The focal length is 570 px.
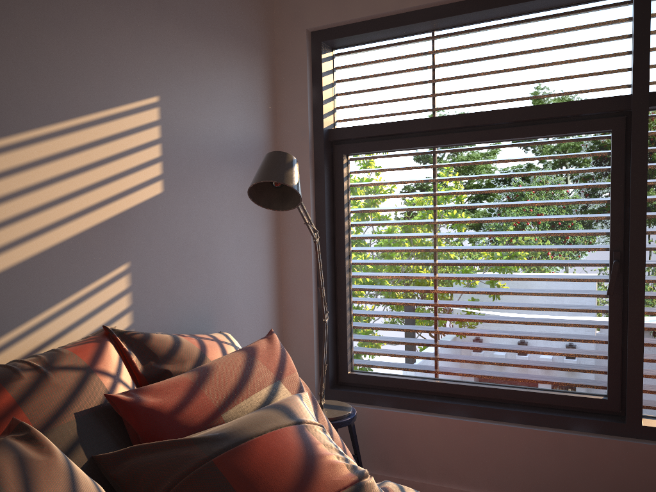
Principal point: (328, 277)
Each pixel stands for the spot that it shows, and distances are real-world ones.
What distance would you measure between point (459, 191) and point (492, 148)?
249mm

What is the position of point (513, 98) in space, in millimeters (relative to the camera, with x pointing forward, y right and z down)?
(2635, 861, -828)

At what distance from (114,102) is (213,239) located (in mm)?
735

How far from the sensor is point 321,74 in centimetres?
293

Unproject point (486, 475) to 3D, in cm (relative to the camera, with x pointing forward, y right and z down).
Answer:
(266, 74, 93)

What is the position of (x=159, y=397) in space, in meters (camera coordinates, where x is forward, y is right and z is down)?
(1.58, -0.47, 0.33)

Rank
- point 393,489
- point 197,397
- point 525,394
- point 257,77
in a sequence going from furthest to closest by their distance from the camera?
point 257,77, point 525,394, point 393,489, point 197,397

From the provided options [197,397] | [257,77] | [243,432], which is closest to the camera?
[243,432]

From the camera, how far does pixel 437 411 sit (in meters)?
2.79

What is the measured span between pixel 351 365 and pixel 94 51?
1.96 metres

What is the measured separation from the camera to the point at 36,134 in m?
1.77

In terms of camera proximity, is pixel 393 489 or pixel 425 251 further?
pixel 425 251

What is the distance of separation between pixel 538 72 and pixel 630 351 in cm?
130

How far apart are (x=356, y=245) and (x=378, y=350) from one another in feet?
1.90

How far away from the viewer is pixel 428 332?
291 cm

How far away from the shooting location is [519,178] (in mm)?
2652

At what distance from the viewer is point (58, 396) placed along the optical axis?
4.75ft

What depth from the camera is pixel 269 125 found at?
295 centimetres

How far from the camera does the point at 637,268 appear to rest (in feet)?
7.72

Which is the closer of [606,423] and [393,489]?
[393,489]

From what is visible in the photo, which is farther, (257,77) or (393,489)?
(257,77)

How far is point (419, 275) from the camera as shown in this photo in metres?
2.91

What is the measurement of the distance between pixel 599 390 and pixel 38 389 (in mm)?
2279
